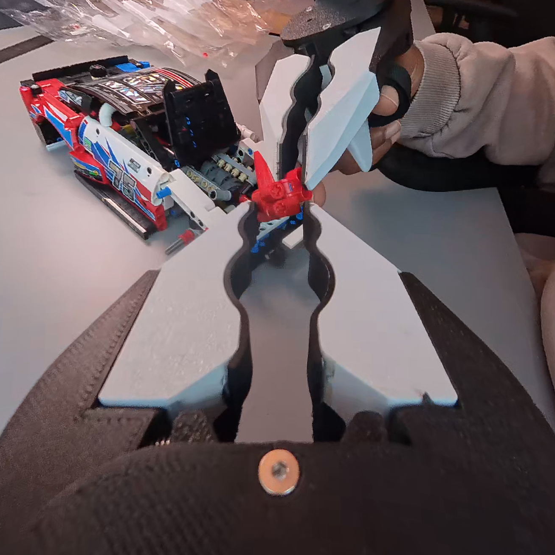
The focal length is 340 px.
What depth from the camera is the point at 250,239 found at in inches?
5.03

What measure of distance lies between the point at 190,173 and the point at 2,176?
160 millimetres

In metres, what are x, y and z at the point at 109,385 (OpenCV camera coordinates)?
(-0.032, 0.020, 0.069)

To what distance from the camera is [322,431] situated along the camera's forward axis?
0.587 ft

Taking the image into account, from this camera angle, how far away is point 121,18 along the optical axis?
1.404ft

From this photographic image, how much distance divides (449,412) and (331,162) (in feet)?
0.376

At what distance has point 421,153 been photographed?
317 millimetres

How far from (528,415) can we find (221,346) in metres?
0.059

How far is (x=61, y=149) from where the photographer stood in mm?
299

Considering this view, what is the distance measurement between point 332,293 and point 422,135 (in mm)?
269

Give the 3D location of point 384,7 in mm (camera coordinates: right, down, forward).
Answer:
(61, -154, 175)

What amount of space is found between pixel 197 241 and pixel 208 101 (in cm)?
15.8

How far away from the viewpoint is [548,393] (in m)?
0.204

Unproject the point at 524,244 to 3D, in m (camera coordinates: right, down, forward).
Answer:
(0.245, -0.036, 0.333)

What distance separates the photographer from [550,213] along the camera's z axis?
358mm

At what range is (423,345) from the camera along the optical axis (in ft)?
0.250

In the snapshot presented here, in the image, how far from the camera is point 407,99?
17.7cm
